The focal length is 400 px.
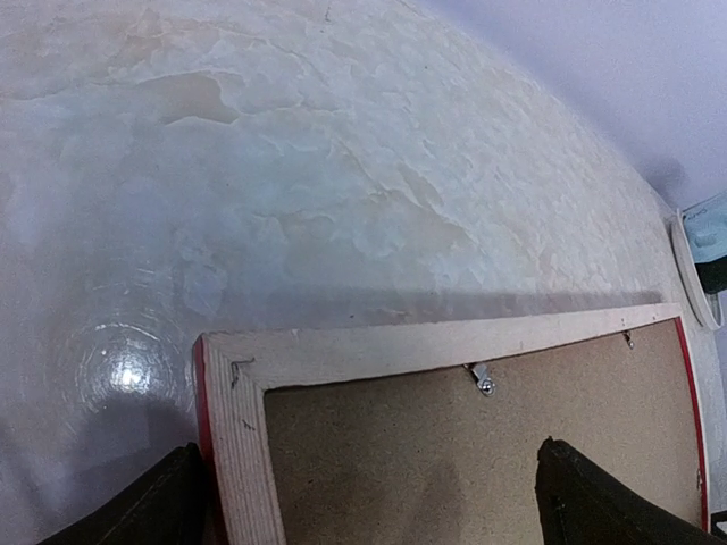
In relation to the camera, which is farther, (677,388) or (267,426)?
(677,388)

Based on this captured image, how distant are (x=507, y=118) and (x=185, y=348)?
26.5 cm

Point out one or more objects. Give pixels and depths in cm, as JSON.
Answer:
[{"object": "board", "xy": [454, 455], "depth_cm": 13.3}]

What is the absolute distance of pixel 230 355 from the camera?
9.9 cm

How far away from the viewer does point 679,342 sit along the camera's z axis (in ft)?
1.081

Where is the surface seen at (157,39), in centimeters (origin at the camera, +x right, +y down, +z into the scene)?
(-9.0, -10.1, 13.7)

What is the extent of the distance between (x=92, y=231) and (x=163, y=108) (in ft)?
0.184

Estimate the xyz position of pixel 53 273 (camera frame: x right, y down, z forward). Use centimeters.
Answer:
(-9.1, 0.0, 9.3)

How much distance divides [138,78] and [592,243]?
0.311 metres

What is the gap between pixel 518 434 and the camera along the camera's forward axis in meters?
0.153

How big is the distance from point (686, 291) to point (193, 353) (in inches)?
23.06

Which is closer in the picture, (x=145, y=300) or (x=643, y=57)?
(x=145, y=300)

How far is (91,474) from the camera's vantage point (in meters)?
0.081

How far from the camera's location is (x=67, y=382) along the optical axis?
8.6cm

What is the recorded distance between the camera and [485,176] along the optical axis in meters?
0.223

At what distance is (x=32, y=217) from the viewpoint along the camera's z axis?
0.093 meters

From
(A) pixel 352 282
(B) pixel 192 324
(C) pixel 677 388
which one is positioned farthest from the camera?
(C) pixel 677 388

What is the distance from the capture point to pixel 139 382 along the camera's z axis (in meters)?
0.098
